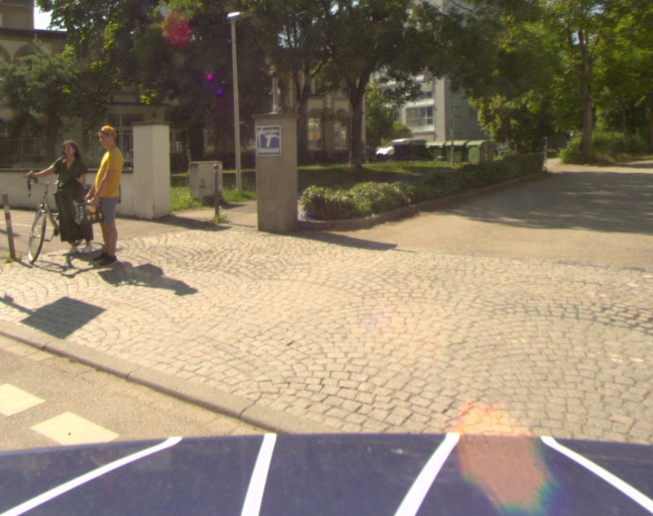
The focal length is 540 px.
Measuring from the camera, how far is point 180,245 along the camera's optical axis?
8.71 m

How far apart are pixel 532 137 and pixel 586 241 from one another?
50.4 metres

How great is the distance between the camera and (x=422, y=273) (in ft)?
22.6

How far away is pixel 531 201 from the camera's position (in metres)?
14.0

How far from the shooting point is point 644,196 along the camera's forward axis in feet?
51.0

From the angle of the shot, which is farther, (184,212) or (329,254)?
(184,212)

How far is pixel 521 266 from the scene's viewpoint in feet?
23.8

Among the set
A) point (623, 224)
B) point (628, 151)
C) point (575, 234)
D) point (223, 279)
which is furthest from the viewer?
point (628, 151)

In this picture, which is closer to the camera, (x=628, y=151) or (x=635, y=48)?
(x=635, y=48)

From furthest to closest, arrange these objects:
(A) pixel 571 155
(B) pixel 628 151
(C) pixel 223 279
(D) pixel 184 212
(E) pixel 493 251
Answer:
(B) pixel 628 151 > (A) pixel 571 155 > (D) pixel 184 212 > (E) pixel 493 251 > (C) pixel 223 279

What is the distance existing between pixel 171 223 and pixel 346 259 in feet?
14.6

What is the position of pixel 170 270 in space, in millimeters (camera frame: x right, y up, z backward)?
(-2098, -156, -7104)

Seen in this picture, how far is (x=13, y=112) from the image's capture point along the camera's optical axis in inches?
798

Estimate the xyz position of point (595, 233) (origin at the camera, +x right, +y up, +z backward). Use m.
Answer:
(4.35, 0.47, -9.43)

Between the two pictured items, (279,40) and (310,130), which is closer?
(279,40)

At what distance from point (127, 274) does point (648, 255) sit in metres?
6.88

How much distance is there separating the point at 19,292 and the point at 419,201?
805 centimetres

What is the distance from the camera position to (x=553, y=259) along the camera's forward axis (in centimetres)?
751

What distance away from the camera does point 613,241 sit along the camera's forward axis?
8.74m

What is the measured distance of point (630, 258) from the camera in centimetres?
757

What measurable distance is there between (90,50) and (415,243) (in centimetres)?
2036

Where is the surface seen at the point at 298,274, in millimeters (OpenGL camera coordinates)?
(-396, -184, -7017)

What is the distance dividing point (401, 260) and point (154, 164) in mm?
5275
